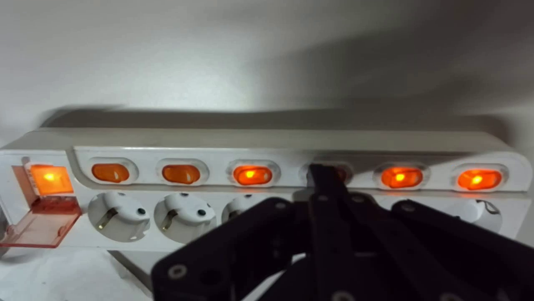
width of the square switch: 2.2 centimeters.
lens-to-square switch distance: 18.7 centimeters.
